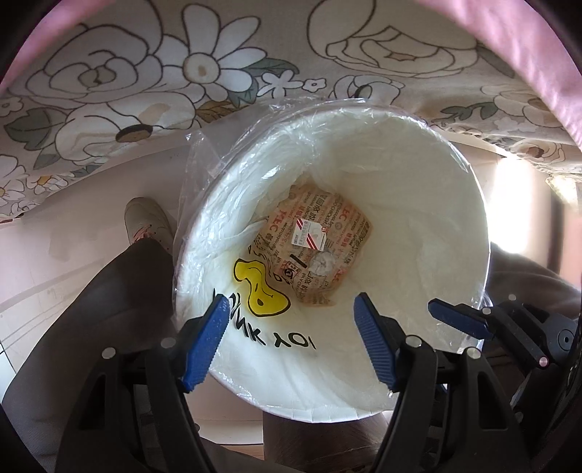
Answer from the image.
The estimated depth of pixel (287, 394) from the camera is 16.5 cm.
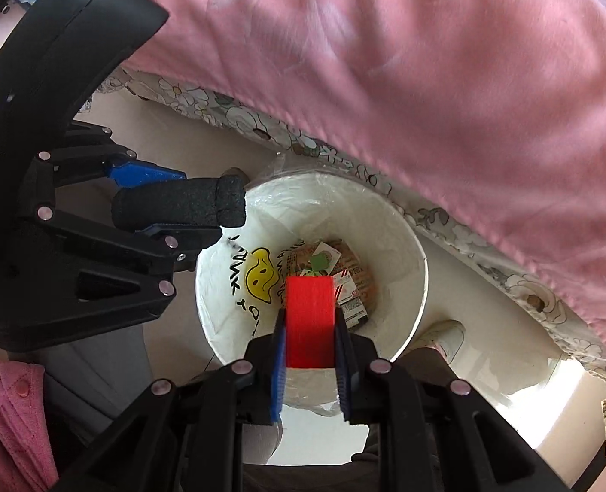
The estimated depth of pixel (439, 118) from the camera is 10.6 cm.
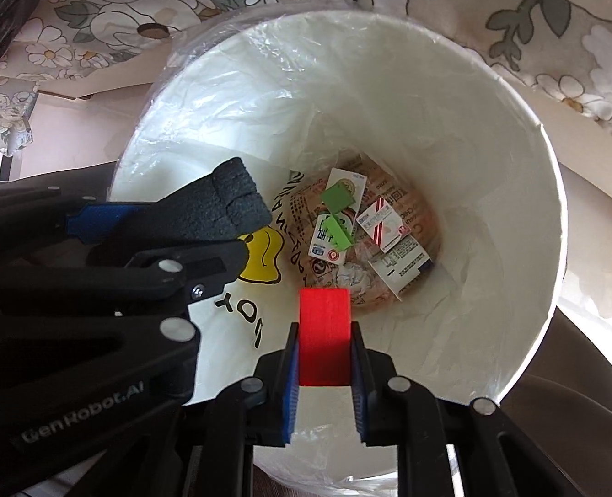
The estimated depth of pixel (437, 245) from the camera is 31.6 cm.
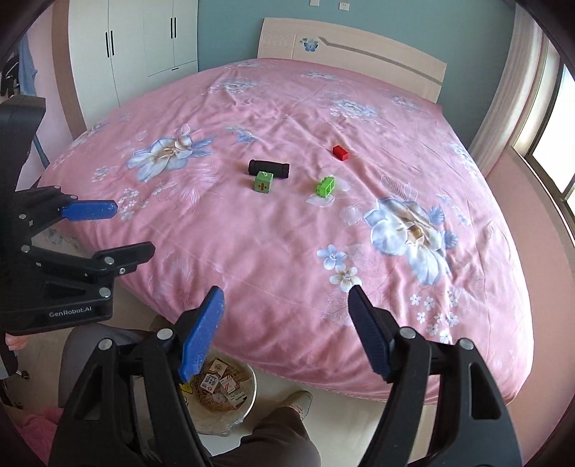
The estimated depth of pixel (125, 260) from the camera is 11.9 cm.
